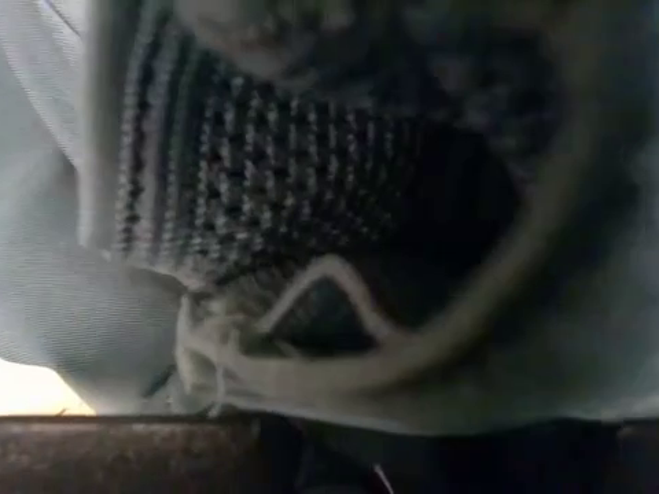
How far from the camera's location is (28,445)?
3.4 cm

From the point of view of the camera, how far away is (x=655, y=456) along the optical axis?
3.7 cm

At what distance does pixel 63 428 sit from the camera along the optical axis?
34 mm

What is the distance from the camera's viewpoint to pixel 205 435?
3.5 cm

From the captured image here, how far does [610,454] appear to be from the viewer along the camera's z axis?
39mm

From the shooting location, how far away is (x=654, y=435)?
38mm
